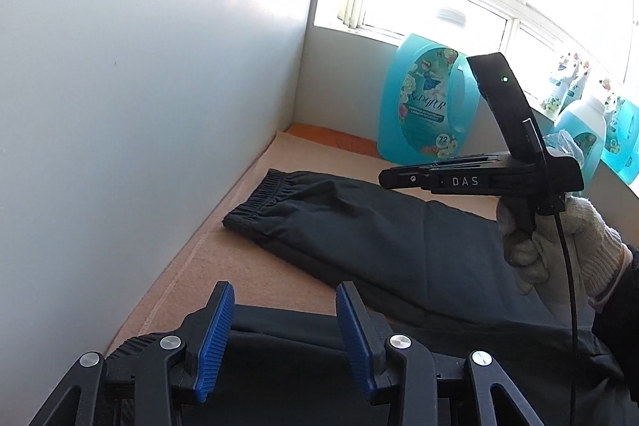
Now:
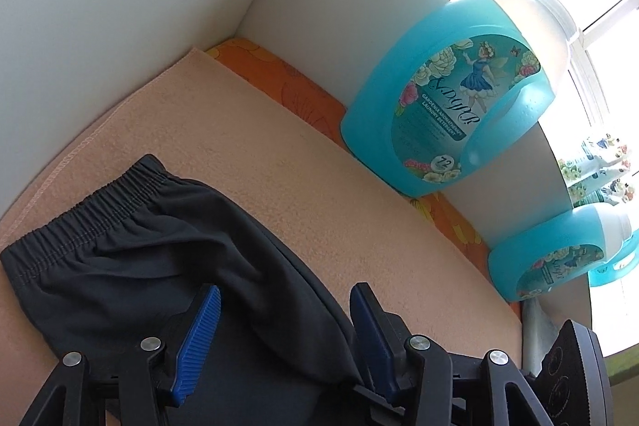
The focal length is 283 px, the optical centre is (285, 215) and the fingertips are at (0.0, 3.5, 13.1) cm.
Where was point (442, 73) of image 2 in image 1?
[412, 89]
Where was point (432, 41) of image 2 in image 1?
[400, 75]
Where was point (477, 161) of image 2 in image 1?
[462, 129]
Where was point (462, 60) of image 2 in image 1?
[417, 77]
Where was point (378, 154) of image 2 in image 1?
[405, 154]
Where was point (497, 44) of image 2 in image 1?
[429, 57]
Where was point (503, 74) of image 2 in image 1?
[441, 70]
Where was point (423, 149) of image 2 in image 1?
[427, 137]
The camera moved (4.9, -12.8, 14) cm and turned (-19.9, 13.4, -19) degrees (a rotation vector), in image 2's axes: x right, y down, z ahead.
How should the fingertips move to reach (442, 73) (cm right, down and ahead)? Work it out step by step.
Match in image 1: (412, 89)
Lens distortion: too large to triangulate
Depth: about 18.8 cm
Right of the camera: about 13.2 cm
Down from the camera: about -11.9 cm
Offset = (right, down, depth) - fingertips = (13.2, -11.9, 18.8) - (0.0, 3.5, 13.1) = (13.2, -15.4, 5.7) cm
Is that point where the fingertips would close? no
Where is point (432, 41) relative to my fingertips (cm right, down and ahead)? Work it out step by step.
Match in image 1: (400, 75)
Lens distortion: too large to triangulate
Depth: about 17.7 cm
Right of the camera: about 12.1 cm
Down from the camera: about -14.4 cm
Offset = (right, down, depth) - fingertips = (12.1, -14.4, 17.7) - (0.0, 3.5, 13.1) = (12.1, -17.9, 4.6) cm
Is that point where the fingertips would close? no
